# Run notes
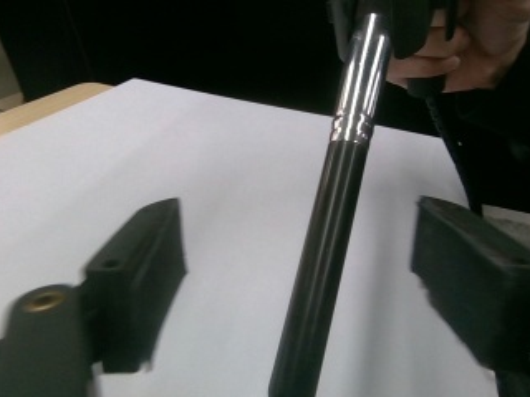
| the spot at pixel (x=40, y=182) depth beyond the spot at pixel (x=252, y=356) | 12.4 cm. |
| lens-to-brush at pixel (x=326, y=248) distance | 9.4 cm. |
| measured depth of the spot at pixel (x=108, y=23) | 115.3 cm. |
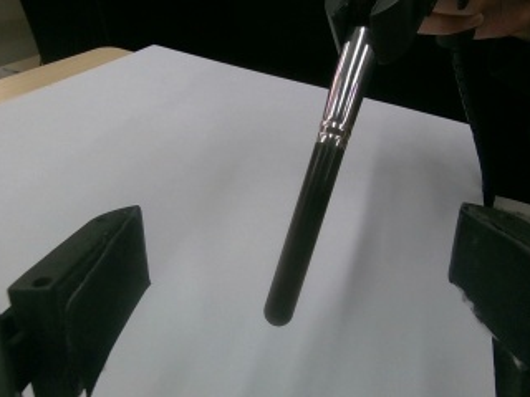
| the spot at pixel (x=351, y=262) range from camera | 26.0 cm. |
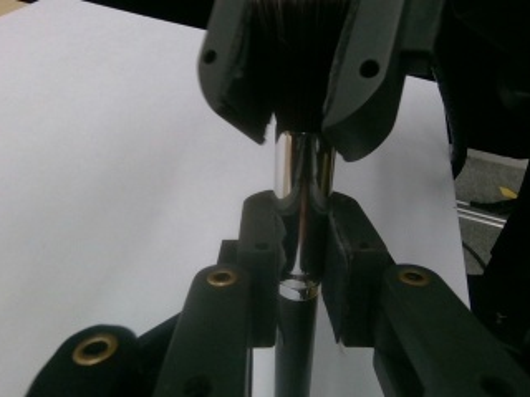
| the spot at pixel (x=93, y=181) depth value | 24.5 cm. |
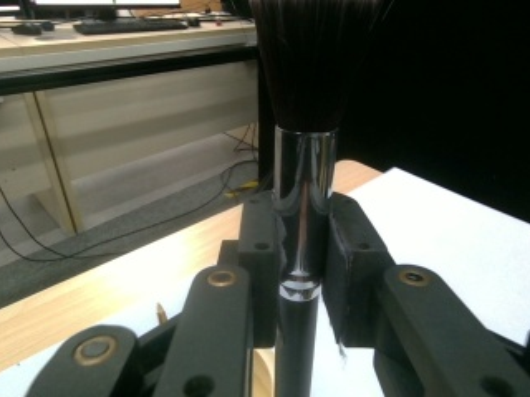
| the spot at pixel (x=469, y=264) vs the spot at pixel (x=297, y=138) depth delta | 35.9 cm. |
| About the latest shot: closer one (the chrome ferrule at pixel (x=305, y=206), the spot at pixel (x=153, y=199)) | The chrome ferrule at pixel (x=305, y=206). |
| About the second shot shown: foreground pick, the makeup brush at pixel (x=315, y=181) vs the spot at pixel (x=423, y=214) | The makeup brush at pixel (x=315, y=181). |
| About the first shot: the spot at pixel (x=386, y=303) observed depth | 24.7 cm. |
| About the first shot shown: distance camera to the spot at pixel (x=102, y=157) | 37.7 cm. |
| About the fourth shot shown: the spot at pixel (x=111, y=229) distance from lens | 153.1 cm. |
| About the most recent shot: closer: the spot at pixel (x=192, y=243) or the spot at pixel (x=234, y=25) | The spot at pixel (x=192, y=243). |
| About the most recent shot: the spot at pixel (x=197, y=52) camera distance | 111.1 cm. |
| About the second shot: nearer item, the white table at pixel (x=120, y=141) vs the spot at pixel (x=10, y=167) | The spot at pixel (x=10, y=167). |
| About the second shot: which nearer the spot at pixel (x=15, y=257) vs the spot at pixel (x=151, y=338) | The spot at pixel (x=151, y=338). |
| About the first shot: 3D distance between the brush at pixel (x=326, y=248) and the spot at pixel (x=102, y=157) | 34.4 cm. |
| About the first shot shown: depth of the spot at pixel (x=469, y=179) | 31.8 cm. |
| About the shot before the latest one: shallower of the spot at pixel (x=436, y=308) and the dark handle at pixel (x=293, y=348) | The spot at pixel (x=436, y=308). |
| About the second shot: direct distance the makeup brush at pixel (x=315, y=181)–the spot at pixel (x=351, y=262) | 14.5 cm. |
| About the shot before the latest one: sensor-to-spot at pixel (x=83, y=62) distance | 35.4 cm. |
